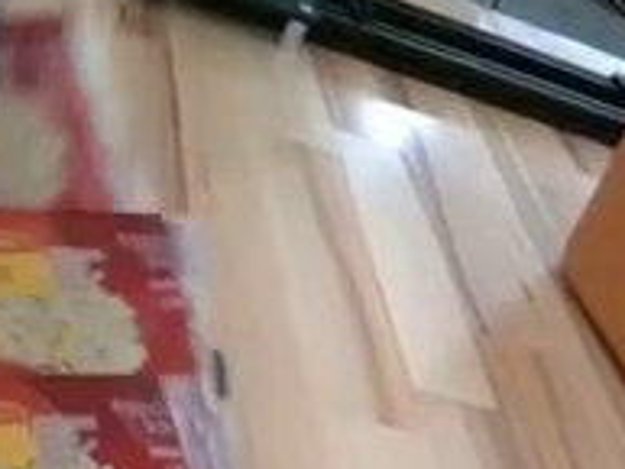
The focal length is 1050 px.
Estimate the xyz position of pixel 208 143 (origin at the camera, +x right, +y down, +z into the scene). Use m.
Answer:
(-0.053, -0.044, 0.530)

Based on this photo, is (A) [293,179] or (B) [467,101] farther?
(B) [467,101]

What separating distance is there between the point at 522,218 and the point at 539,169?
7.2 centimetres

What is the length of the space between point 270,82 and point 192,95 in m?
0.06

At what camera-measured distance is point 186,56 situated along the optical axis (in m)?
0.59

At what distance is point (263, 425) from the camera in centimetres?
38.1

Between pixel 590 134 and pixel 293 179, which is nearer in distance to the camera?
pixel 293 179

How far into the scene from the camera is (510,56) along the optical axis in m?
0.76

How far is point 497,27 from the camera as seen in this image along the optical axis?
2.622 feet

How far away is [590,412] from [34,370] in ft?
0.93

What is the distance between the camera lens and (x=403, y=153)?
0.61 meters

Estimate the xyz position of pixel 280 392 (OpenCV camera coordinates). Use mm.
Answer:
(-13, 61, 400)

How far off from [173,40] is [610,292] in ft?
0.89

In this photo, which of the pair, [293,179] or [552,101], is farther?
[552,101]

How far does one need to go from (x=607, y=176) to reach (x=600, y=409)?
0.12m

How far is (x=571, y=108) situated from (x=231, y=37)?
9.63 inches

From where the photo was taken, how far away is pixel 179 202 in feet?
1.56

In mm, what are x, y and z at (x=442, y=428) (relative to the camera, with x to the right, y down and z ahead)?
(51, 79, 430)

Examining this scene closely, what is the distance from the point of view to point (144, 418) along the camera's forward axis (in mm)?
307

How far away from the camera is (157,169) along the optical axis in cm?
49.0

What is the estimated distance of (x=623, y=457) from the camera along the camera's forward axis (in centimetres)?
47.3
